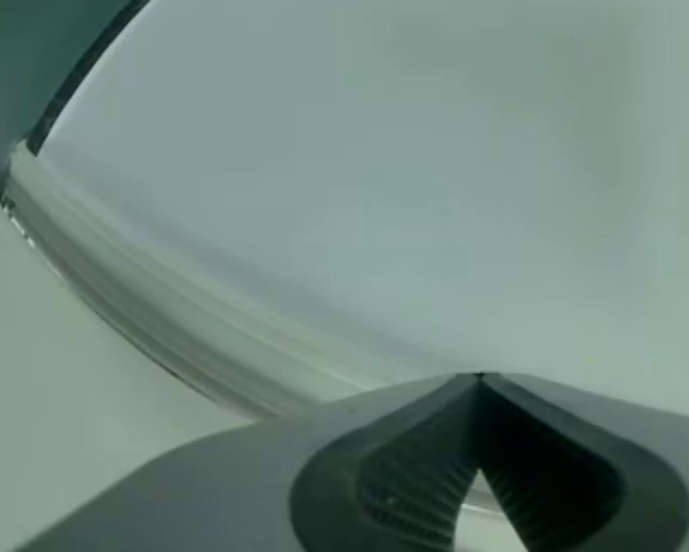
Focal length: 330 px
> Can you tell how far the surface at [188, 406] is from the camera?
18 inches
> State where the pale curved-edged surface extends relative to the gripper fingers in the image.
above and behind the fingers
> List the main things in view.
dark gripper fingers, pale surface with a curved rim
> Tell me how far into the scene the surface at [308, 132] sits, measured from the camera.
21 inches
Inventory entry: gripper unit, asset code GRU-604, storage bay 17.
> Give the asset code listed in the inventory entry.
The asset code is GRU-604.
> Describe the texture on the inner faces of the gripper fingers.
ridged, with parallel grooves
